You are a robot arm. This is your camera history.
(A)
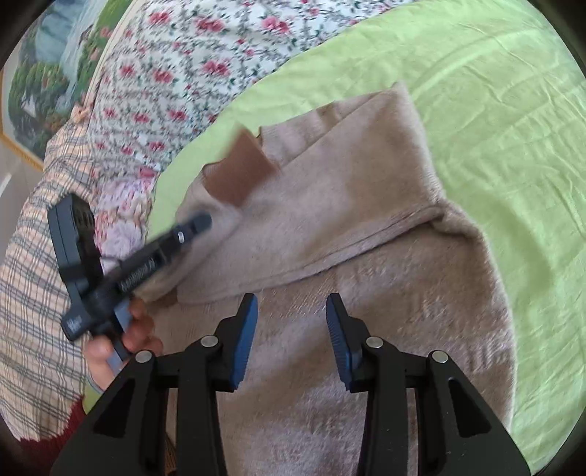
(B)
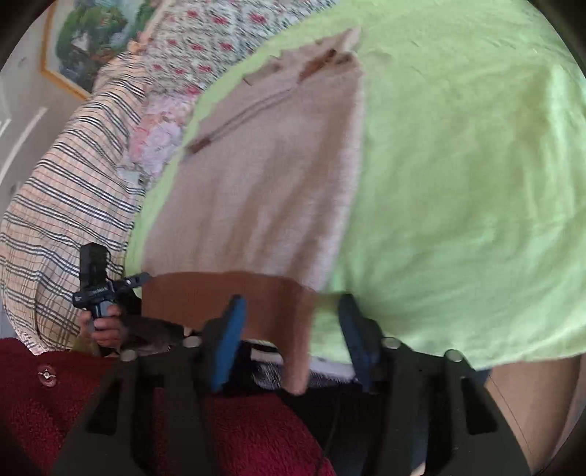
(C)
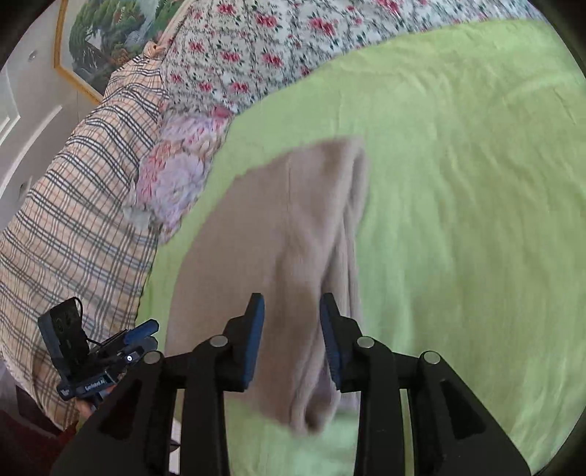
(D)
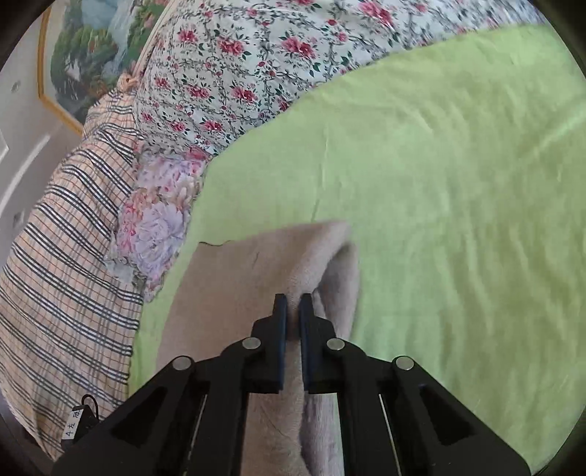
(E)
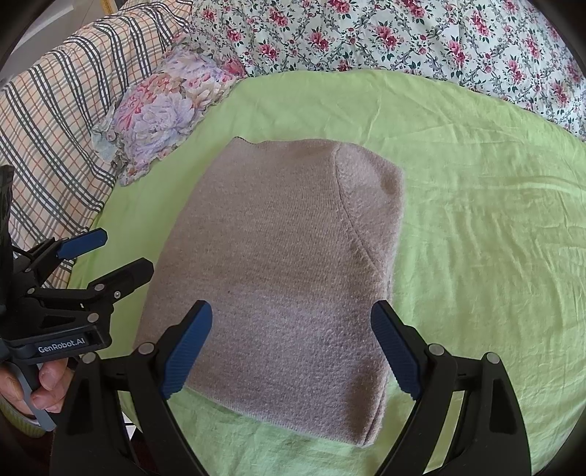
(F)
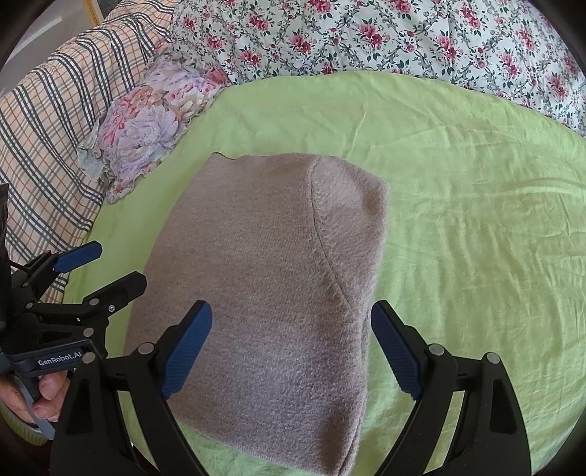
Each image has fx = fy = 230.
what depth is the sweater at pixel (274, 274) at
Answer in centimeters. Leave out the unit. 16.0
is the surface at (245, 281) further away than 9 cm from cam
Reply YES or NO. YES.
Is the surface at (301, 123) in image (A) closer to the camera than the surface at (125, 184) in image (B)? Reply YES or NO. YES.
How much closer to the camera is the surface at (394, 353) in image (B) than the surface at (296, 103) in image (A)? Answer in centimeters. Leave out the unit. 22.4
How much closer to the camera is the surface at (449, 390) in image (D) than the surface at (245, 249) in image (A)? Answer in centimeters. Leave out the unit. 14.8
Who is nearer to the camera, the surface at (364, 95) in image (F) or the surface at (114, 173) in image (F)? surface at (364, 95) in image (F)
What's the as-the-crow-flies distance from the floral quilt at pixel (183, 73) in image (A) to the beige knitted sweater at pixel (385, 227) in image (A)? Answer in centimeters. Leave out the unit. 45.6
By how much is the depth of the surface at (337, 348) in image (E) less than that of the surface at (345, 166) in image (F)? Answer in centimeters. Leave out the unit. 8.3
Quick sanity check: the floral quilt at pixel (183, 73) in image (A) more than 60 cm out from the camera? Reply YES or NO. NO.
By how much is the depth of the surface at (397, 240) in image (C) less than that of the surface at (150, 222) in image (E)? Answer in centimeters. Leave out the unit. 14.3
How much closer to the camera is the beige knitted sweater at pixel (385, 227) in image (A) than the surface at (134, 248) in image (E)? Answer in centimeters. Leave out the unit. 15.3
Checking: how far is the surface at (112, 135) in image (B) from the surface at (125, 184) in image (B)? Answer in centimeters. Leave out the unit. 21.1
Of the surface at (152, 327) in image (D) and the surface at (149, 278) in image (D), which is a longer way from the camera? surface at (149, 278) in image (D)
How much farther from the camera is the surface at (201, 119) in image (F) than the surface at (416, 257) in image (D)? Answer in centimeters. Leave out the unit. 29.7
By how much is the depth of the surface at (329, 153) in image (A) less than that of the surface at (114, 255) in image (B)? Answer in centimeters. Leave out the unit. 32.3
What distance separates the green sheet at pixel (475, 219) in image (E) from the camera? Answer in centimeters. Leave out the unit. 19.5
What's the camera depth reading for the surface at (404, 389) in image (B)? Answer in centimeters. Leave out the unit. 5.0
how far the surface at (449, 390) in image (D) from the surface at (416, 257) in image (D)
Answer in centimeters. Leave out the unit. 10.6
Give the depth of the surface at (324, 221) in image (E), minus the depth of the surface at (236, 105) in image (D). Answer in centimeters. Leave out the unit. -20.7
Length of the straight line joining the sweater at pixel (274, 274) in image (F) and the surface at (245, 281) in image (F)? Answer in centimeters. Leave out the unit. 2.2
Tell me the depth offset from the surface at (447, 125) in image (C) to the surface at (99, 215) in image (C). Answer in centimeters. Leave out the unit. 26.9
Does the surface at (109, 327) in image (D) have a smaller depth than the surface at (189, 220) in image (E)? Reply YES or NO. NO.
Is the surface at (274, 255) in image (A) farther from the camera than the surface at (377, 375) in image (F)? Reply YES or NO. YES.
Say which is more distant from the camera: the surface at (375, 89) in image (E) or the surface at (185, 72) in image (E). surface at (185, 72) in image (E)
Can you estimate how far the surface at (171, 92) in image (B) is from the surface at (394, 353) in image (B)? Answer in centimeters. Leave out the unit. 102.7
